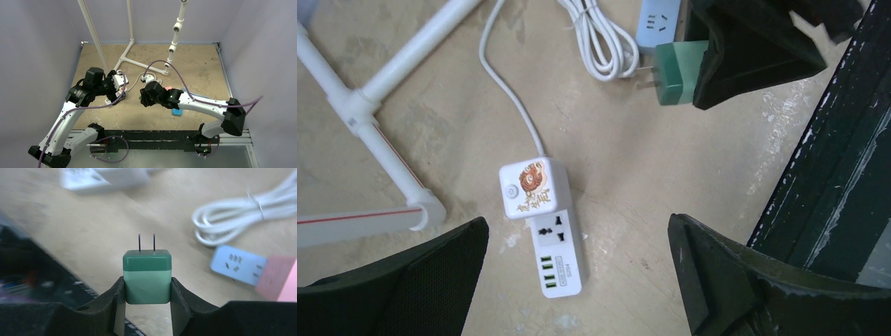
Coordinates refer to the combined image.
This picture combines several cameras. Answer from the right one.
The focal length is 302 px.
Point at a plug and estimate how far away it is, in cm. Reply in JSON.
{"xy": [679, 74], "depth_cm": 21.4}
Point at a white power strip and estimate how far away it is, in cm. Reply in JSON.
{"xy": [542, 223], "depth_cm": 35.6}
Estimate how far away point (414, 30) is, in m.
0.43
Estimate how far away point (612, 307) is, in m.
0.37
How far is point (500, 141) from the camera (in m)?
0.40
